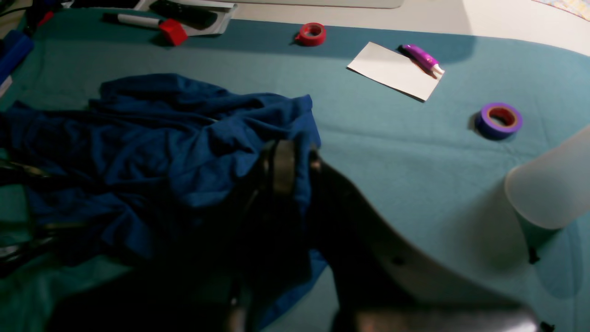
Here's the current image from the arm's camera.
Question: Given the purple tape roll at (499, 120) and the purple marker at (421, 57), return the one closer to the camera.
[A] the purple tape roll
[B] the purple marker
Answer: A

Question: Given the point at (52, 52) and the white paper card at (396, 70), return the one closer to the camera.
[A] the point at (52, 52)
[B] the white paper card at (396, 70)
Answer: B

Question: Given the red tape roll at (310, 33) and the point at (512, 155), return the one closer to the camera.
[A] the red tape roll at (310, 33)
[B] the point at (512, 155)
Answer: B

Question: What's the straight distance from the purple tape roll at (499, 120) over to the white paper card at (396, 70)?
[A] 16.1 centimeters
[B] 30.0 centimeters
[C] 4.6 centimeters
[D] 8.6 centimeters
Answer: A

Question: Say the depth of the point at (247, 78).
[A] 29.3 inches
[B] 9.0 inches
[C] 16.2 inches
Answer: C

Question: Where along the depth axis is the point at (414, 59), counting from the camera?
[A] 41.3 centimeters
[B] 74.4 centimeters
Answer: A

